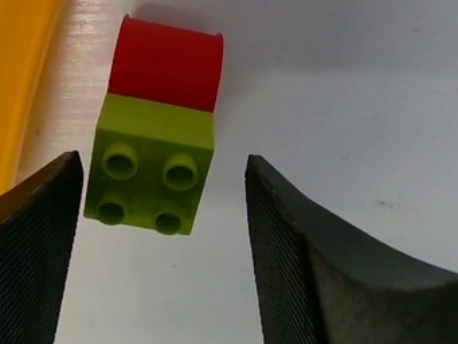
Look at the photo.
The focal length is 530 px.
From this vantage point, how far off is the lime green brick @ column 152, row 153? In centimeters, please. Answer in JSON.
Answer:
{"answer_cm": 13.7}
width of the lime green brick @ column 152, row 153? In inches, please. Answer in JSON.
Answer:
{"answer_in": 1.2}
